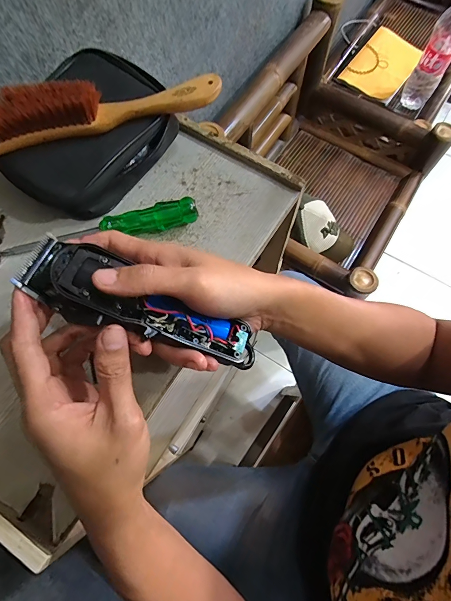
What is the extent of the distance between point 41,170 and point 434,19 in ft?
5.032

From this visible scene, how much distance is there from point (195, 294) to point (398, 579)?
27.8 cm

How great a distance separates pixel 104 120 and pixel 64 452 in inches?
10.98

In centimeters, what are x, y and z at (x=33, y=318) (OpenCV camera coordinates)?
(-12.9, 1.2, 23.3)

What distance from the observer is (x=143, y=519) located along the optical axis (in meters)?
0.254

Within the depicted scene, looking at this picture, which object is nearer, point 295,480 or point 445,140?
point 295,480

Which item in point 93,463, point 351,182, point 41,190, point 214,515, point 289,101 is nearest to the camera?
point 93,463

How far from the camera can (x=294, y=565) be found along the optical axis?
47.7 cm

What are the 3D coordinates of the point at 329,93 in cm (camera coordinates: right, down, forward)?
(32.1, -63.6, 101.4)

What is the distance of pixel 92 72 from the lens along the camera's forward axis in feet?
1.104

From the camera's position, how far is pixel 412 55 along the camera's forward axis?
43.56 inches

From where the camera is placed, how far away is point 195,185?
14.18 inches

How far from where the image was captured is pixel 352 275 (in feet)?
2.560

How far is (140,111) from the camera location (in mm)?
321

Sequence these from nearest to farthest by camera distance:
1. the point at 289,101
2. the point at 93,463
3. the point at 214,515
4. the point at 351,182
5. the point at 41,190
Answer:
the point at 93,463 < the point at 41,190 < the point at 214,515 < the point at 289,101 < the point at 351,182

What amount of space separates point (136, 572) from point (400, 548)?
0.219 metres

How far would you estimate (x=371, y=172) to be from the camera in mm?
1039

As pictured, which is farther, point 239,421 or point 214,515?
point 239,421

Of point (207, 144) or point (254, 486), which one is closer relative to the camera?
point (207, 144)

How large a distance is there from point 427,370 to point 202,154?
35.2 cm

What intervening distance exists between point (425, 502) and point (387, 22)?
1.594 meters

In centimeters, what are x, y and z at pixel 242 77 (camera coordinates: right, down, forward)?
(4.2, -53.2, 79.3)

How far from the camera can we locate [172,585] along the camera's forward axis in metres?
0.259
